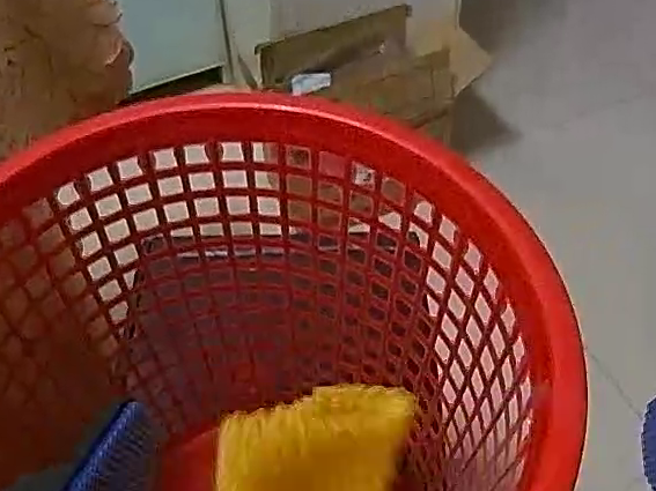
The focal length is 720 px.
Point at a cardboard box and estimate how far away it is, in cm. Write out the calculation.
Location: (402, 71)
Edges: (293, 34), (468, 87)
Span in the image = √((468 - 293)² + (87 - 34)²) = 183 px
True span ≈ 26.7 cm
Distance from the camera = focal length × true span / span in the image = 720 × 26.7 / 183 = 105.0 cm
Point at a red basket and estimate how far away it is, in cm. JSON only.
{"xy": [208, 258], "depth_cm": 27.8}
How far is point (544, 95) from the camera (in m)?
1.349
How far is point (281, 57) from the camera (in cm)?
101.8
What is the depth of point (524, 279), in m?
0.195
